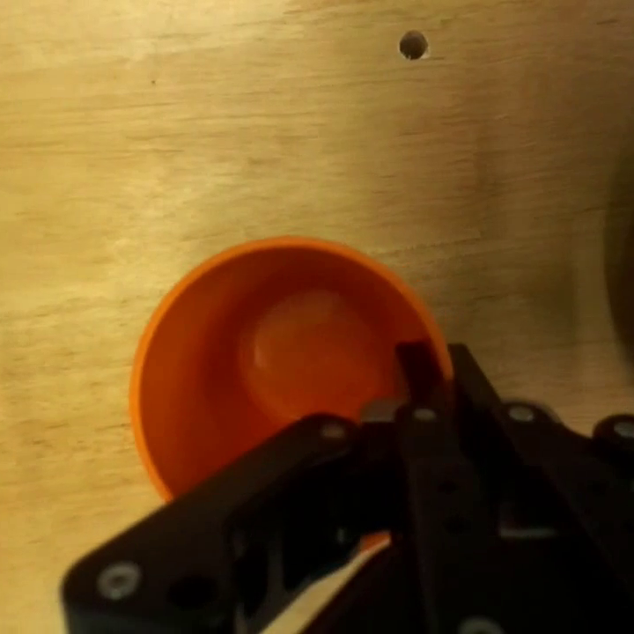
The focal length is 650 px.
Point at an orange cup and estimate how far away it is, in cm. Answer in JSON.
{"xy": [292, 352], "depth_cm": 21.5}
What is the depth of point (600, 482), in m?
0.099
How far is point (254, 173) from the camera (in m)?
0.229
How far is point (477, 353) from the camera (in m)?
0.235
